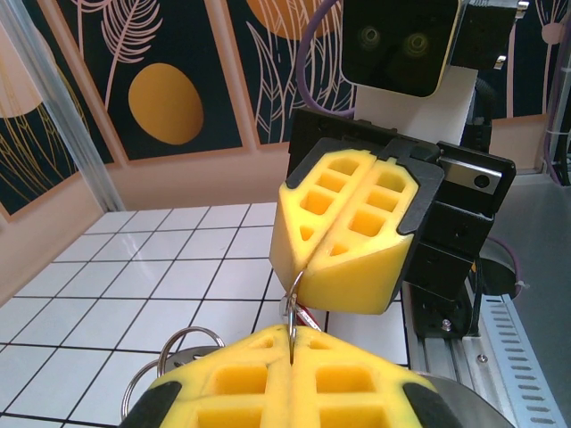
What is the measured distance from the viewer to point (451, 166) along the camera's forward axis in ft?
0.51

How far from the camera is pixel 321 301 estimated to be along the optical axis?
0.11 meters

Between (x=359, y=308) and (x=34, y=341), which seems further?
(x=34, y=341)

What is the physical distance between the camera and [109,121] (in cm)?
83.1

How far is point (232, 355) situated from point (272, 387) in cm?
1.4

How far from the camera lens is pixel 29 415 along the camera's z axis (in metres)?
0.43

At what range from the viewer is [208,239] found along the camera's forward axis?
0.70 m

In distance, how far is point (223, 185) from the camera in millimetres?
858

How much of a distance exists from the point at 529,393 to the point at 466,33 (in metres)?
0.37

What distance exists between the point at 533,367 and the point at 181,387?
0.43m

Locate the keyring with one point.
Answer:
[293, 299]

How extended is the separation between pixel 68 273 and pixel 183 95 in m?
0.43

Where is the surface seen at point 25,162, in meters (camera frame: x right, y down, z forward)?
(-0.550, -0.113, 0.744)

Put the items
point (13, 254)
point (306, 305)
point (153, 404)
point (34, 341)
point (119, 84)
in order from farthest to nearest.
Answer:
point (119, 84)
point (13, 254)
point (34, 341)
point (306, 305)
point (153, 404)

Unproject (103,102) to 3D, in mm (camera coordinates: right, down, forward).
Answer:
(-414, -260, 806)

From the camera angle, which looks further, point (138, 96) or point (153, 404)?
point (138, 96)

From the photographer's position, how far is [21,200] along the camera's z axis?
0.73 meters

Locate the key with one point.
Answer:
[309, 316]

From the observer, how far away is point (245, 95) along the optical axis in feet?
2.41
